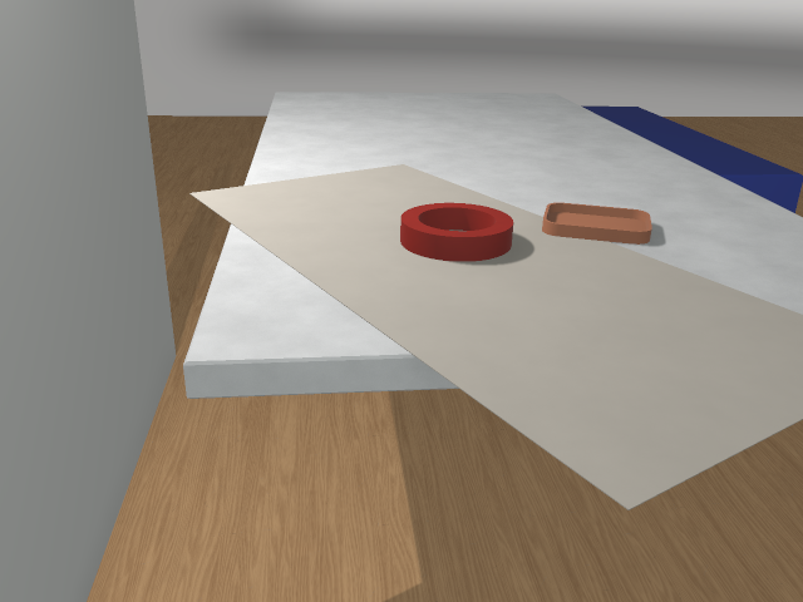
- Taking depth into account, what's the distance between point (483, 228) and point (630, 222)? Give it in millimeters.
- 167 millimeters
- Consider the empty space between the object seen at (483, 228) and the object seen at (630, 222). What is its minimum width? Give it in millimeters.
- 45 millimeters
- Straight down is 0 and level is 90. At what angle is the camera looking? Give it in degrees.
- 66°
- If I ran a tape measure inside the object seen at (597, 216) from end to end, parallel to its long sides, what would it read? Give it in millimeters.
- 102 millimeters
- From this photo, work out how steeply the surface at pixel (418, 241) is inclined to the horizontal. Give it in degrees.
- 90°
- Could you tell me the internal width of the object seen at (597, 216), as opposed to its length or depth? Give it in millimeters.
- 75 millimeters
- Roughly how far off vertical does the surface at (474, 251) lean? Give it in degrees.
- 0°
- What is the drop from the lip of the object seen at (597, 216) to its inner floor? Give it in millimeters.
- 10 millimeters
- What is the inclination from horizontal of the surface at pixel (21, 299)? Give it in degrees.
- 90°
